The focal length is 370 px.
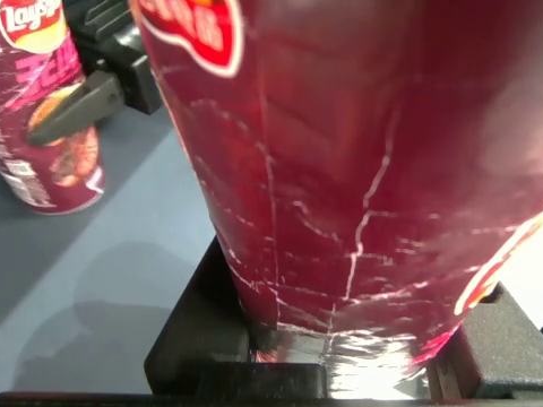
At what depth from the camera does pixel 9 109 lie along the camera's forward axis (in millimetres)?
236

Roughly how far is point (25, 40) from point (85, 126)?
6.9 cm

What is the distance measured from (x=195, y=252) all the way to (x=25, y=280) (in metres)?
0.118

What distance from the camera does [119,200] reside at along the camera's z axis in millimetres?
344

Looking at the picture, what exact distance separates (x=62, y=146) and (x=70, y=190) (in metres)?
0.041

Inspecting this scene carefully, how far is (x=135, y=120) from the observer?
426mm

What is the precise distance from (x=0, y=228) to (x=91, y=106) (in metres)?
0.121

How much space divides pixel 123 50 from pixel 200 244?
160 millimetres

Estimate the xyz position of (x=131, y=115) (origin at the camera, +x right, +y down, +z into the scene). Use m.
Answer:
(-0.153, -0.097, 0.430)

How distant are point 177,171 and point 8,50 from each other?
18.7 cm

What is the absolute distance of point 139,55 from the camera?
0.891ft

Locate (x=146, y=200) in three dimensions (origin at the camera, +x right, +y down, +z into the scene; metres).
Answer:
(-0.112, -0.002, 0.351)

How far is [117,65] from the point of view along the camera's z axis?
0.899ft

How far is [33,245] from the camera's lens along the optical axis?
0.294 meters

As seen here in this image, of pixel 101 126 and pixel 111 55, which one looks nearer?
pixel 111 55

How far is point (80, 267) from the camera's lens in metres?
0.289

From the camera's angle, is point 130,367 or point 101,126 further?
point 101,126

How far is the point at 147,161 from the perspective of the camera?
38.7cm

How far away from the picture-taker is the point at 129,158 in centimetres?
38.5

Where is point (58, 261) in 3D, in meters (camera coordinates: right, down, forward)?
(-0.156, 0.043, 0.288)

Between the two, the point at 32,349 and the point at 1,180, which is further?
the point at 1,180
